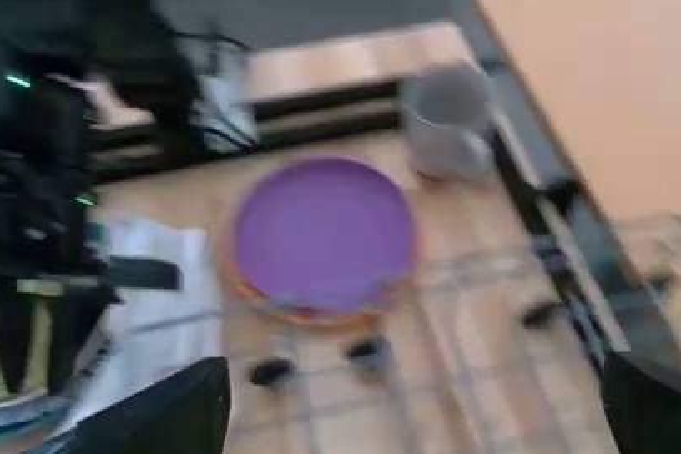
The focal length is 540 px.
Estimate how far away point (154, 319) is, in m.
0.50
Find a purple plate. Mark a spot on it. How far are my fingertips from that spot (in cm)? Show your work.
Where the fingertips would meet: pixel (417, 387), depth: about 10.9 cm
Purple plate: pixel (324, 227), depth: about 60.8 cm
Forward = object depth - fingertip depth = 60.8 - 10.9 = 49.9 cm
Right of the fingertips: about -5.5 cm
Down from the fingertips: about -9.4 cm
Distance = sqrt(forward^2 + right^2 + down^2) = sqrt(49.9^2 + (-5.5)^2 + (-9.4)^2) = 51.1 cm
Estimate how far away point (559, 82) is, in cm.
74.1
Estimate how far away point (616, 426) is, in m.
0.10
